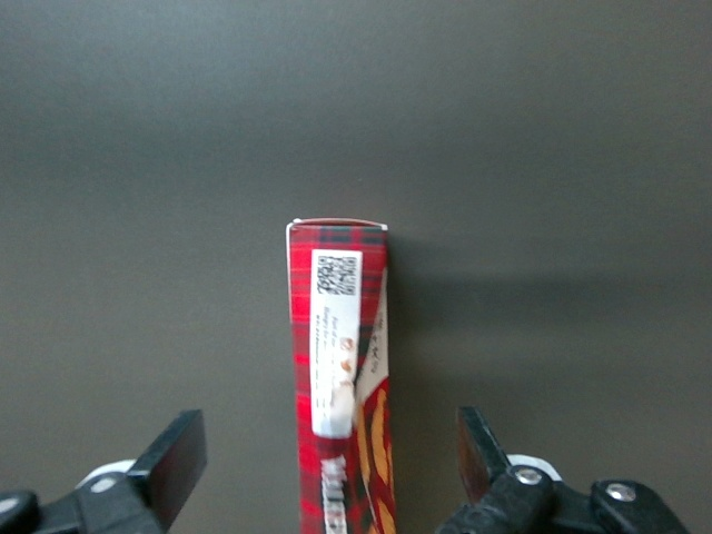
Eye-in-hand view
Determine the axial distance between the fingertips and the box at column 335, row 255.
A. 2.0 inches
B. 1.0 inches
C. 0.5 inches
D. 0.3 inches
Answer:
B. 1.0 inches
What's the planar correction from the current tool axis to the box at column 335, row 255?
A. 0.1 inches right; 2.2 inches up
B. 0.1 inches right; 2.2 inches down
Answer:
A. 0.1 inches right; 2.2 inches up
